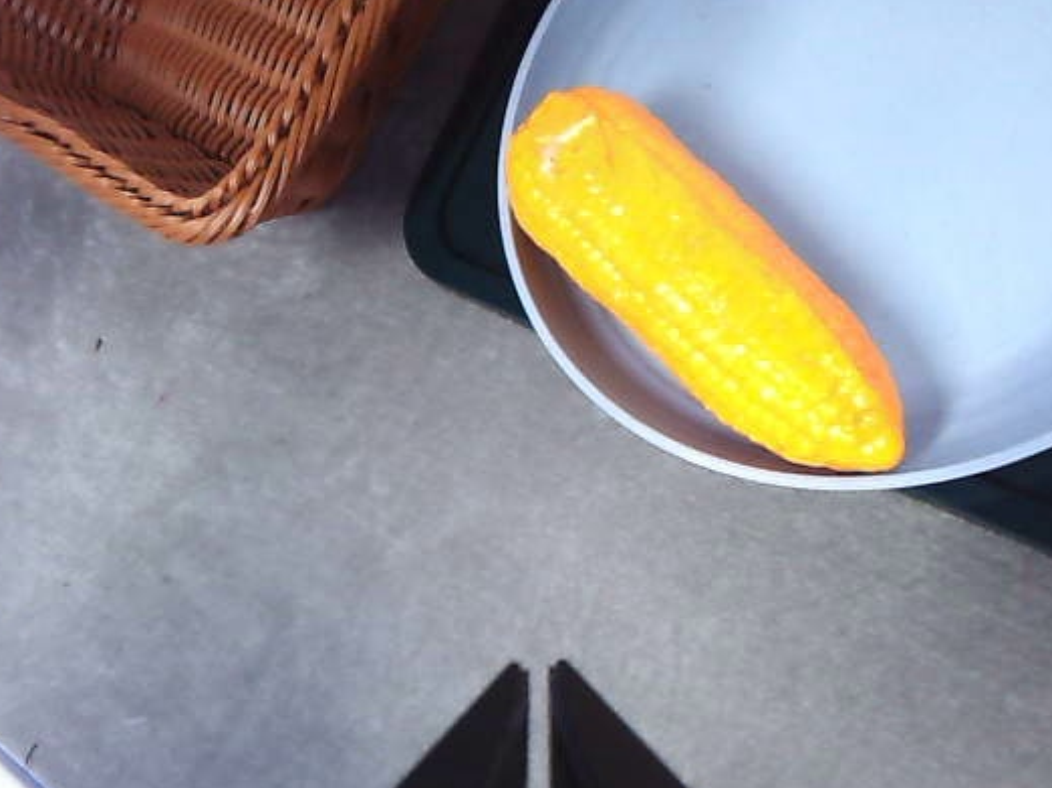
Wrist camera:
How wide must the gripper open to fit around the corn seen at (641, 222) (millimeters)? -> about 43 mm
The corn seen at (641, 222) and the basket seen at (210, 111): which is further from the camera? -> the basket
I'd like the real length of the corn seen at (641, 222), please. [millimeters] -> about 130 mm
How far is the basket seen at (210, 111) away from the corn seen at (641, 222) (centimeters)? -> about 19.5 cm
